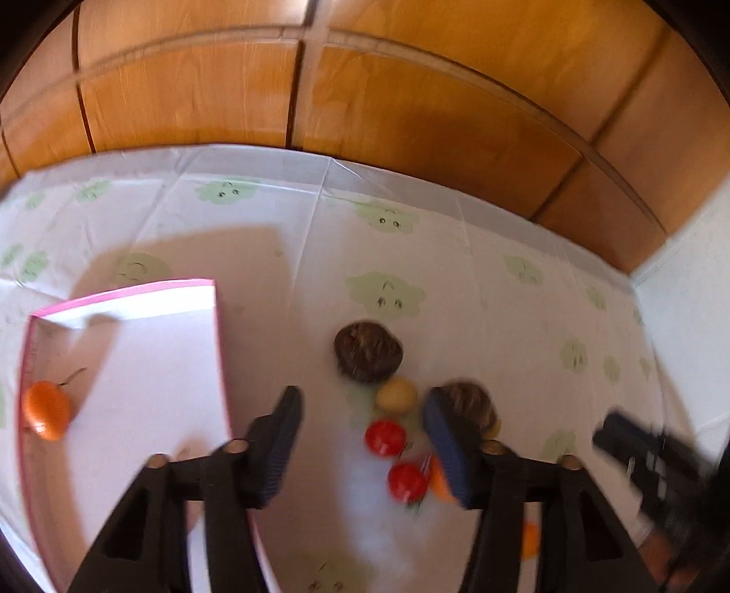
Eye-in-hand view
Of the surface at (x=412, y=527) and the surface at (x=526, y=409), the lower depth value goes to the surface at (x=412, y=527).
From the viewpoint of this photo, the surface at (x=258, y=205) is 238 millimetres away.
The camera depth at the surface at (x=438, y=205) is 306 millimetres.
The estimated distance from the surface at (x=258, y=205) to the surface at (x=362, y=251) is 110 millimetres.
From the lens, the surface at (x=412, y=192) is about 305 millimetres away.
A string stretched from the surface at (x=526, y=409) to the surface at (x=412, y=527) would measure 145 millimetres.
